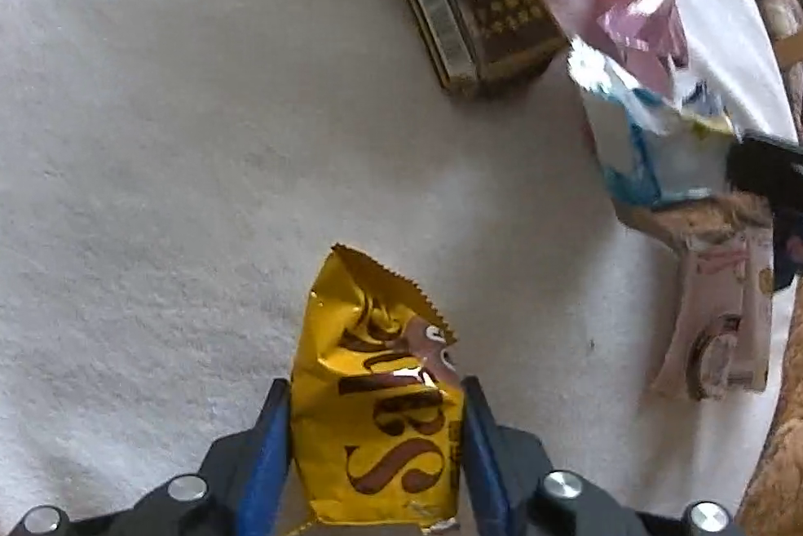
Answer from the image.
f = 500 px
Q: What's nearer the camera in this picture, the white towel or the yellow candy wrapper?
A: The yellow candy wrapper.
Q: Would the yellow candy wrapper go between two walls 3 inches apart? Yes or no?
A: Yes.
